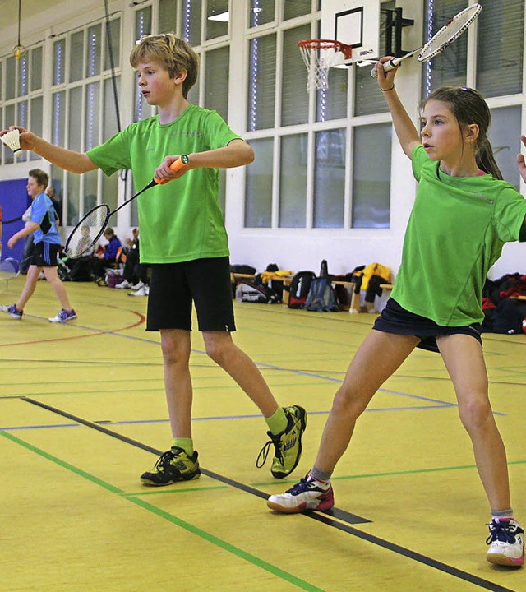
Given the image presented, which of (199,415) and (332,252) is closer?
(199,415)

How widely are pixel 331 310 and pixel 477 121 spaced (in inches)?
478

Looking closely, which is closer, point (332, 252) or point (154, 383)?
point (154, 383)

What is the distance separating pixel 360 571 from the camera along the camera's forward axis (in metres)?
2.88

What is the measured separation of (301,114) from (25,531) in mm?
14892

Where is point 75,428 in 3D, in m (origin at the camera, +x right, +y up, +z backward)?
(-1.01, -0.71, -5.02)

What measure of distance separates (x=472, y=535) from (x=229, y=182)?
16.4 m

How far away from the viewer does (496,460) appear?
3.03 meters

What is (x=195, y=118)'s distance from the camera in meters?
3.99

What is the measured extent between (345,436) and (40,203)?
8142 millimetres

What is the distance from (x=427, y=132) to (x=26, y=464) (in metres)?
2.29

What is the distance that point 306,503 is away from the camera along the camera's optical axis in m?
3.53

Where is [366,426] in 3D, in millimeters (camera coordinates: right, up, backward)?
(584, -738, -5289)

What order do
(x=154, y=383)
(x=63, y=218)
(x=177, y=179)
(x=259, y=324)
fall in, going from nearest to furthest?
1. (x=177, y=179)
2. (x=154, y=383)
3. (x=259, y=324)
4. (x=63, y=218)

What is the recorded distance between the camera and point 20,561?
114 inches

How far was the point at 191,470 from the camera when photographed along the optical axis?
3998 mm

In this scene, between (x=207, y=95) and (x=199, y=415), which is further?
(x=207, y=95)

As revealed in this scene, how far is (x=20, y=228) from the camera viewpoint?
27891 mm

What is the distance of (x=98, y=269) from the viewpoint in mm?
22141

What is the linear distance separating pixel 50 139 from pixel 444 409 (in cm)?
2240

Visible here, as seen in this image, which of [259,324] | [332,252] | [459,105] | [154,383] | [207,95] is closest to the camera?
[459,105]

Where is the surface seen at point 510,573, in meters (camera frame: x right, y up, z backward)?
(0.78, -0.87, -2.93)

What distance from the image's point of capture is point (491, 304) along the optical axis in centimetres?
1262
